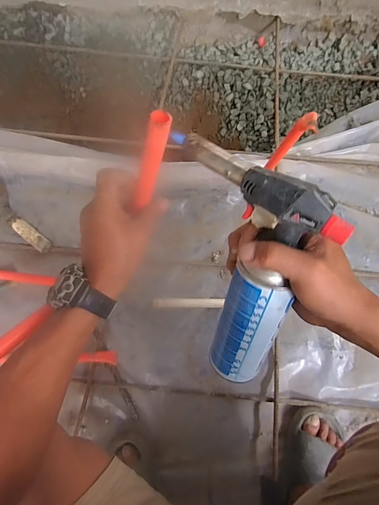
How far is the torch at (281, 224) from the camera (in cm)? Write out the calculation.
Edge pixels: (196, 134), (228, 381)
Physical span ~ 25.2 cm
Apparent span = sqrt((228 - 196)**2 + (381 - 134)**2) = 249 px
Focal length ~ 310 px
Depth = focal length * physical span / apparent span = 310 * 25.2 / 249 = 31.4 cm
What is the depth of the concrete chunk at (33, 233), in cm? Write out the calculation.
Edge pixels: (11, 219), (49, 250)
Physical span ~ 11.8 cm
Apparent span = sqrt((49 - 11)**2 + (250 - 219)**2) = 49 px
Depth = focal length * physical span / apparent span = 310 * 11.8 / 49 = 74.7 cm
